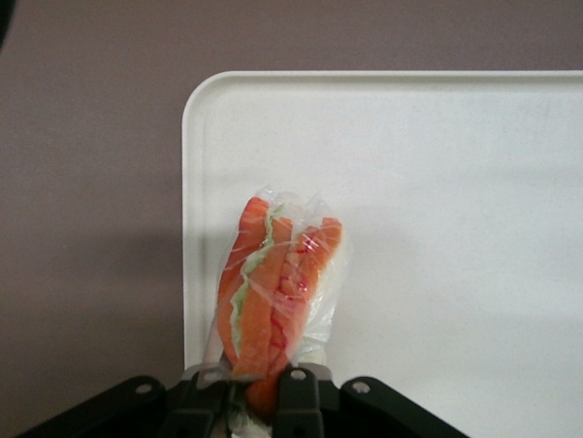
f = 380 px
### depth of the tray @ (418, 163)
248 mm

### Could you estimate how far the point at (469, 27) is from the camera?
240 mm

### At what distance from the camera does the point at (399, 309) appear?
255 mm

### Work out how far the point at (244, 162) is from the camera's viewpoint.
257 mm

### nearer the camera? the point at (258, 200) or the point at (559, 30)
the point at (258, 200)

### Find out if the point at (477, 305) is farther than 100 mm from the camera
yep

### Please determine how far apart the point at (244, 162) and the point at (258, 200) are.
84 mm

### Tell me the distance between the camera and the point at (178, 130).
261 mm

